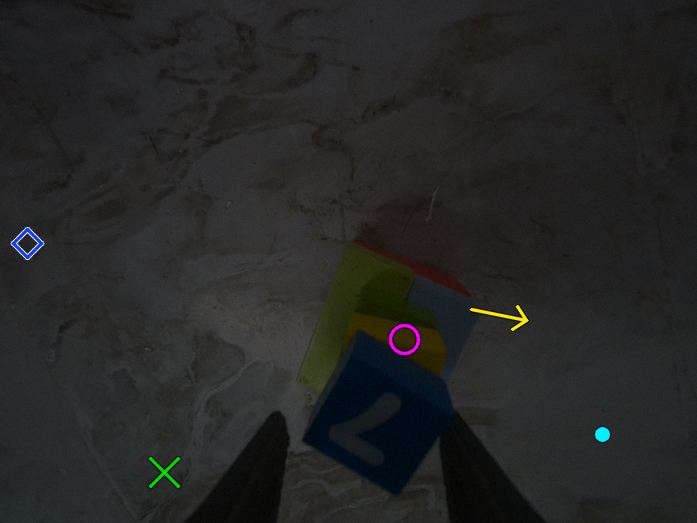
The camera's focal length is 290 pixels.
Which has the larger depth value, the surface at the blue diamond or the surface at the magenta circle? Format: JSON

{"value": "surface at the blue diamond"}

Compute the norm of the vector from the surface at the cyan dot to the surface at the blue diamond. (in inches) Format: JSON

{"value_in": 14}

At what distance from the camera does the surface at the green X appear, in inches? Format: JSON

{"value_in": 8}

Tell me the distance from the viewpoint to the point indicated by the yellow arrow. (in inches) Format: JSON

{"value_in": 6}

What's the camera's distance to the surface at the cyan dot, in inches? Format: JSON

{"value_in": 6}

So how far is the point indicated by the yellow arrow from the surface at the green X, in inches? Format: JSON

{"value_in": 10}

